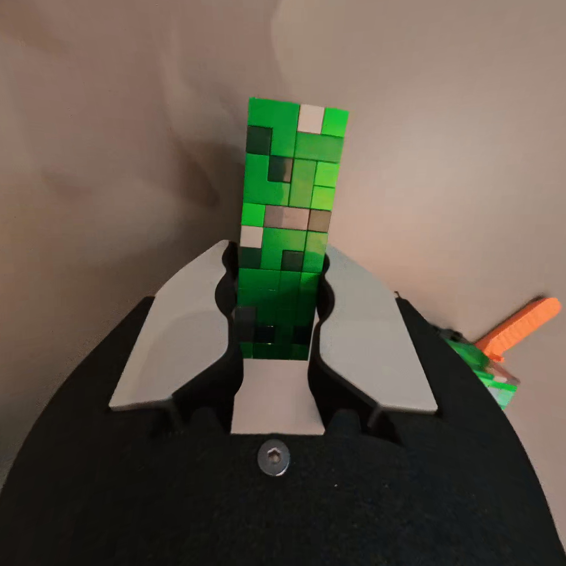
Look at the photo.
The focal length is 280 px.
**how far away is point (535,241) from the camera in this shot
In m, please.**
Approx. 0.177 metres.

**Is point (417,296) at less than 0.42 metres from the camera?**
Yes.

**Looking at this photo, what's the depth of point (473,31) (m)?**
Approx. 0.132 metres.

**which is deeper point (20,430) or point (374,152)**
Point (20,430).

